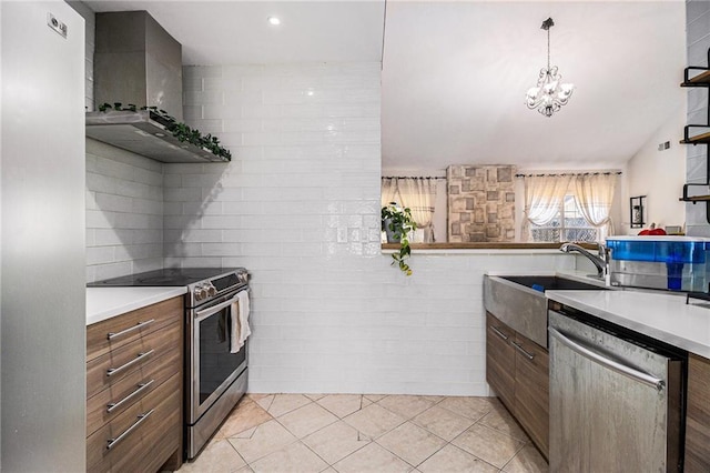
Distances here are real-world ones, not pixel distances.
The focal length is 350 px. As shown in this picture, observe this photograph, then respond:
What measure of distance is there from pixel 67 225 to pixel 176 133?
51.2 inches

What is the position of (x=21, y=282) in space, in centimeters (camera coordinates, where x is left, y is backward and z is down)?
(66, -69, 9)

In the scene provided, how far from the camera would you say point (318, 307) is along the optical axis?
2.57 meters

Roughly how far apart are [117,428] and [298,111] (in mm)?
2139

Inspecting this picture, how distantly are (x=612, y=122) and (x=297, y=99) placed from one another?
21.2 ft

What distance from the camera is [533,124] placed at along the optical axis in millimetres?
6227

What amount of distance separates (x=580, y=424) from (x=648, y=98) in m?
6.76

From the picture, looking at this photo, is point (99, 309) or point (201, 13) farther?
point (201, 13)

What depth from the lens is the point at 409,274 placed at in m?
2.54

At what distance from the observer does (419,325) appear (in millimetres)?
2549

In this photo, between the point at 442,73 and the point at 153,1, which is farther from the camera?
the point at 442,73

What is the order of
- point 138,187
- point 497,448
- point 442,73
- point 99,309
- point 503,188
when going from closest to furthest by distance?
point 99,309
point 497,448
point 138,187
point 442,73
point 503,188

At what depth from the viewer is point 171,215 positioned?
2.62 m

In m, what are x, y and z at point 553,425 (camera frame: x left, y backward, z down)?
(-0.84, -1.47, 0.80)

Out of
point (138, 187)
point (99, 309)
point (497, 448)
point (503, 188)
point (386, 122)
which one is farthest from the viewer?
point (503, 188)

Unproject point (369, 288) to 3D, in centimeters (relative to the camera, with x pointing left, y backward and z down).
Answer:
(-11, -257, 38)

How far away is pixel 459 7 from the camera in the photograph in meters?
3.65

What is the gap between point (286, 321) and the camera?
8.46 feet

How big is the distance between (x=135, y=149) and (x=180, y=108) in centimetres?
39

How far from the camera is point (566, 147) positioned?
6.95 metres

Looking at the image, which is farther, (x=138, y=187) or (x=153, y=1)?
(x=138, y=187)

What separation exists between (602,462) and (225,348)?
1.90 metres

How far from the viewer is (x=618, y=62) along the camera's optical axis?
4.96 m
